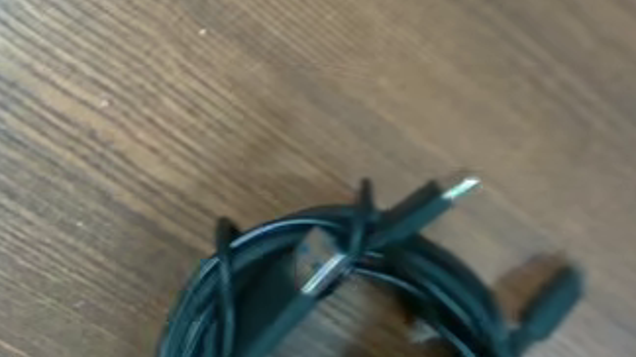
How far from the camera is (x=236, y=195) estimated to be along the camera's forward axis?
0.173m

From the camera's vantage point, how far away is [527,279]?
0.689ft

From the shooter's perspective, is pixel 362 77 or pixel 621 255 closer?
pixel 362 77

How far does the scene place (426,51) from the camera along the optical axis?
19.7 cm

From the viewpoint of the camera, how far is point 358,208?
18.2 cm

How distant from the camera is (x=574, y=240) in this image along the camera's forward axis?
8.57 inches

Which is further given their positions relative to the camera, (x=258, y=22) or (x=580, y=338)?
(x=580, y=338)

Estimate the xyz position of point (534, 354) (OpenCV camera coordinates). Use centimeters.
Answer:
(6.7, 5.5, 21.1)

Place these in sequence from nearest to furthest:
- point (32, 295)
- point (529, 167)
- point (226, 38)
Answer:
point (32, 295)
point (226, 38)
point (529, 167)

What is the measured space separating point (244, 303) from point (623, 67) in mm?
151

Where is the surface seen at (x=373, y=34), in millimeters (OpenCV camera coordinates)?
(16, -42, 190)

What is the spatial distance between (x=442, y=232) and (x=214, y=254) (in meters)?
0.072

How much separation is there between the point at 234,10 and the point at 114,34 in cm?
3.3

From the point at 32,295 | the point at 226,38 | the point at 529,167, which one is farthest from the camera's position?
the point at 529,167

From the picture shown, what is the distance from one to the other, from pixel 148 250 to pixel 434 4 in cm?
11.2

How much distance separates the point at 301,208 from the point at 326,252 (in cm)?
1.5

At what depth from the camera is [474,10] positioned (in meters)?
0.203

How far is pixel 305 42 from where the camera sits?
18.1 centimetres

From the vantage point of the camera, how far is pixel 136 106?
6.39 inches

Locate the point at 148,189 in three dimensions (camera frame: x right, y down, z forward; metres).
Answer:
(-0.045, 0.003, 0.163)

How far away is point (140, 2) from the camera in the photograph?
6.41 inches

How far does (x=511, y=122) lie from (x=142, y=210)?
0.118m

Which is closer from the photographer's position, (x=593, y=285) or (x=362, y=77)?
(x=362, y=77)
